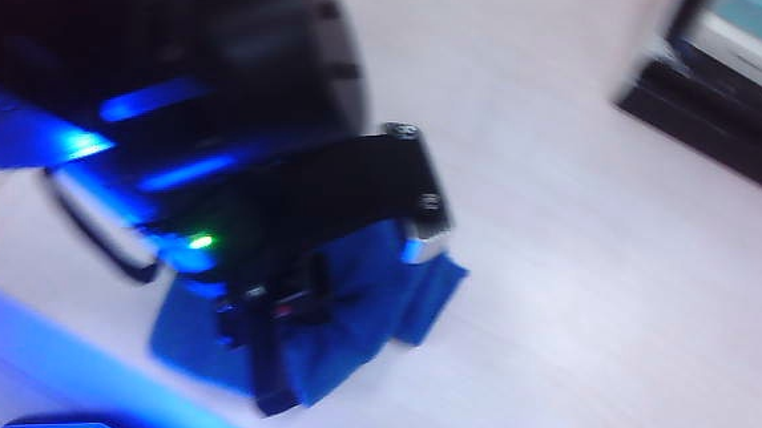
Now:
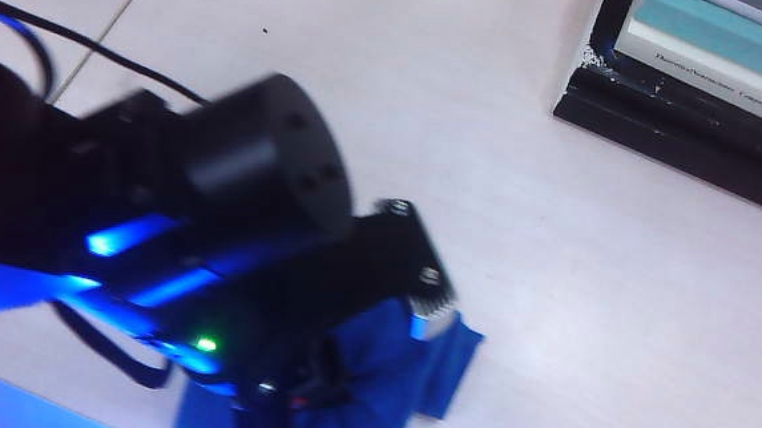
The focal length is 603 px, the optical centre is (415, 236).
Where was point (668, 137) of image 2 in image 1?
[735, 141]
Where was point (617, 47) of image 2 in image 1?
[694, 42]
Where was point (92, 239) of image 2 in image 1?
moved
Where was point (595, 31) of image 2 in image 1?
[673, 24]
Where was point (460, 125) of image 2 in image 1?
[521, 109]
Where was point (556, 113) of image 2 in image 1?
[616, 103]
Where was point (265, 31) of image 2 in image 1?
out of view
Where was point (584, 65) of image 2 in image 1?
[657, 58]
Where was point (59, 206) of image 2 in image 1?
moved
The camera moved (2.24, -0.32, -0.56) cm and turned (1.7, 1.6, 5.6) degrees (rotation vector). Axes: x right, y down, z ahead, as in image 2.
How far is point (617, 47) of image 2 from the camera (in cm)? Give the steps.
Same point in image 1: (694, 42)
Lens distortion: small
Corrected for the turn = (694, 42) rotated by (-1.7, -1.6, -5.6) degrees = (652, 39)
Shift in x = 652 − 617 = 35 px
Pixels from centre = 652 − 415 = 237 px
Depth = (focal length × move right − pixels from centre × move ahead) / shift = (603 × 2.24 − 237 × (-0.56)) / 35 = (1350.72 − (-132.72)) / 35 = 1483.44 / 35 = 42.4 cm
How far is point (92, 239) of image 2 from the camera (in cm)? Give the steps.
Same point in image 1: it moved, so can't triangulate
Depth by eye ≈ 18.1 cm
